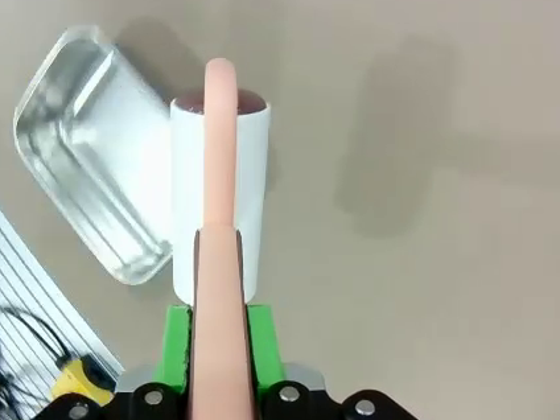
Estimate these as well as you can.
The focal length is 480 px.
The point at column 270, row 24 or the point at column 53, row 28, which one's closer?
The point at column 270, row 24, by the look of it.
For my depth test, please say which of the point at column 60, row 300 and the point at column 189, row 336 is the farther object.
My answer is the point at column 60, row 300.
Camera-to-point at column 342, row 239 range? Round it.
Roughly 14 in.
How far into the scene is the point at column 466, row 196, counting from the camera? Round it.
13 in, roughly.
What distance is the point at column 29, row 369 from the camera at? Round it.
Estimated at 28 in.
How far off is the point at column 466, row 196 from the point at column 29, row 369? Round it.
~29 in
